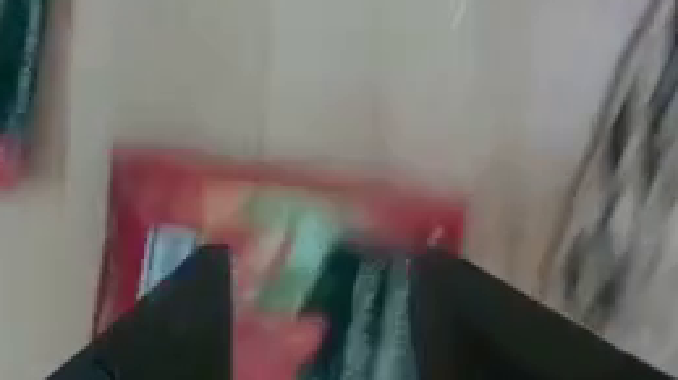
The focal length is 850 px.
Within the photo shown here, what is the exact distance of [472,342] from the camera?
0.283 feet

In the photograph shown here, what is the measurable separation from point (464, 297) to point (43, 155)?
0.123 metres

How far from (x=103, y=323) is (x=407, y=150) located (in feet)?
0.249

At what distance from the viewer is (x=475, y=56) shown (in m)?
0.181

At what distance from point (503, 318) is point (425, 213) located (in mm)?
97

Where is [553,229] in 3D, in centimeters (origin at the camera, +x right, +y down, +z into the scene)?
(4.4, 0.8, 18.4)

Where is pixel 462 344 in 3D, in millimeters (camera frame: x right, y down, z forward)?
(12, 16, 90)

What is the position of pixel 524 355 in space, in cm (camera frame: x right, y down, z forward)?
(1.6, 1.4, 7.8)

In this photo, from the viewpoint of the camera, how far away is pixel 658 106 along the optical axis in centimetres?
17.8

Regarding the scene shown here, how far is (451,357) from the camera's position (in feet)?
0.304

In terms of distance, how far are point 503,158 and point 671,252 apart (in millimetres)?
37

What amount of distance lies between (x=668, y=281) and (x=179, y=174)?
0.102 meters

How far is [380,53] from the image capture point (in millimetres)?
182

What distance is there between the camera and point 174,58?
7.17 inches

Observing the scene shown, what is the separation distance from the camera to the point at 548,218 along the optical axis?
0.605 ft

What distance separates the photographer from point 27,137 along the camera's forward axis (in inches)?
7.21

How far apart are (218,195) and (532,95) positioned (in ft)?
0.227

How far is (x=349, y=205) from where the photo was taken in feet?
0.598
